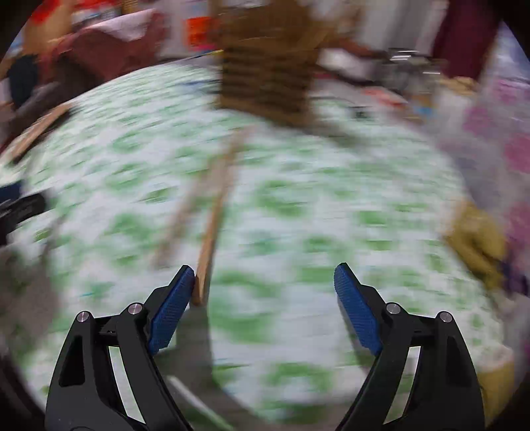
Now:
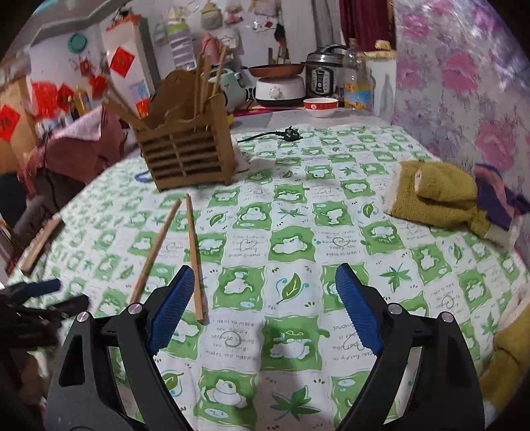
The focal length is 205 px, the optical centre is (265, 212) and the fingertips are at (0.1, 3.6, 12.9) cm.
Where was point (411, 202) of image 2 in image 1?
[459, 237]
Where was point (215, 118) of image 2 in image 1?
[317, 61]
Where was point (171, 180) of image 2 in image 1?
[238, 101]
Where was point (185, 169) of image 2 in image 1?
[262, 96]
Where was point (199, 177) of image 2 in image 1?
[272, 111]
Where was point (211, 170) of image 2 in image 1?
[287, 110]
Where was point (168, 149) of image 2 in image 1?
[256, 66]
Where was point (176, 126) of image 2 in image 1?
[276, 47]
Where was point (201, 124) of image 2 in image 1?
[303, 58]
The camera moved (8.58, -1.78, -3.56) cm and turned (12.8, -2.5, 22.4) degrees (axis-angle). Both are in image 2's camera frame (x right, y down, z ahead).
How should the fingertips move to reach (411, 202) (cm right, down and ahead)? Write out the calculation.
Same point in image 1: (459, 237)
Lens distortion: too large to triangulate
Depth by eye ≈ 18.6 cm
Right of the camera ≈ 16.4 cm
Down from the camera ≈ -1.0 cm
Offset = (right, down, depth) - fingertips = (16.4, -1.0, 18.6) - (0.1, 3.6, 12.9) = (16.3, -4.6, 5.7) cm
Would the fingertips close on that exact spot? no
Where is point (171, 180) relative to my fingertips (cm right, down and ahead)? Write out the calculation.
Same point in image 1: (238, 101)
Lens distortion: large, but it has little effect on this depth
Corrected for the turn = (238, 101) rotated by (-12.8, 2.5, -22.4) degrees = (220, 169)
Shift in x = 220 - 171 = 49 px
Pixels from centre = 220 - 265 = -45 px
Depth = (focal length · move right - pixels from centre · move ahead) / shift = (205 · 8.58 - (-45) · (-3.56)) / 49 = (1758.9 - 160.2) / 49 = 1598.7 / 49 = 32.6 cm
Right of the camera ≈ -16.3 cm
Down from the camera ≈ -5.4 cm
Offset = (right, down, depth) - fingertips = (-16.3, -5.4, 32.6) - (0.1, 3.6, 12.9) = (-16.4, -9.0, 19.7) cm
Would the fingertips close on that exact spot? no
